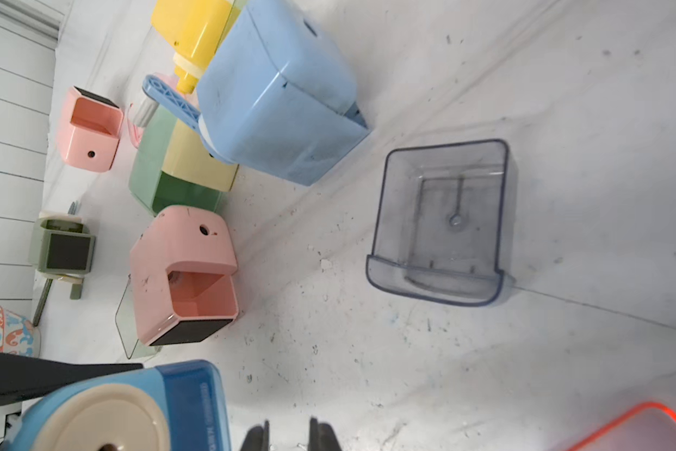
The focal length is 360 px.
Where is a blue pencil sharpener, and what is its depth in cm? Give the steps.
Position in the image: (280, 123)
Edge pixels: (219, 47), (339, 159)
Size in pixels = sqrt((339 - 219)^2 + (159 - 47)^2) = 164 px
Actual size: about 8.4 cm
Depth = focal length * actual size / size in pixels = 360 * 8.4 / 164 = 18.4 cm
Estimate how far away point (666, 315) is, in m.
0.123
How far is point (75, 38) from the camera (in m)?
0.635
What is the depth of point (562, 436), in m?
0.138
